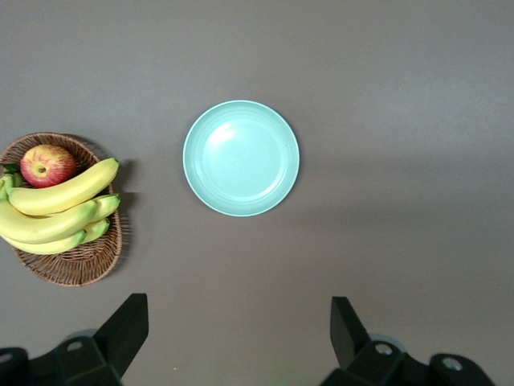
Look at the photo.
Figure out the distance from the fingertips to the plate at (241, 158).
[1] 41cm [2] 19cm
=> [1] 41cm
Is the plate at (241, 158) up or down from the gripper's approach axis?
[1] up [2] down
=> [1] up
